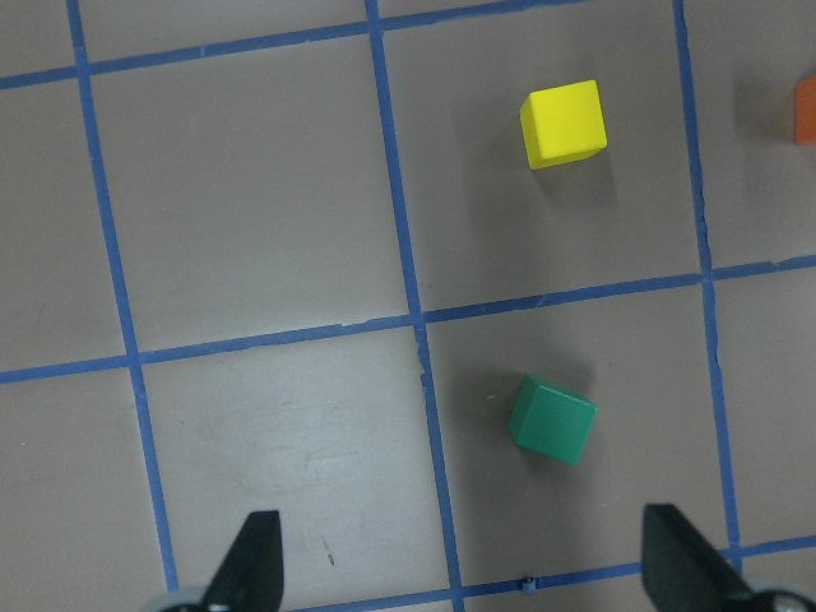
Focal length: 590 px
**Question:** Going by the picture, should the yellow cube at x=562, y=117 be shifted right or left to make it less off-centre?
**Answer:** left

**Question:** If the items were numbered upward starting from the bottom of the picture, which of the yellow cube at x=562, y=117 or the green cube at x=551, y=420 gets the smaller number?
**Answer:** the green cube

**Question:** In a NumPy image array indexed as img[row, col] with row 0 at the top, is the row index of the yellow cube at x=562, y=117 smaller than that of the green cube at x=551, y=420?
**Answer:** yes

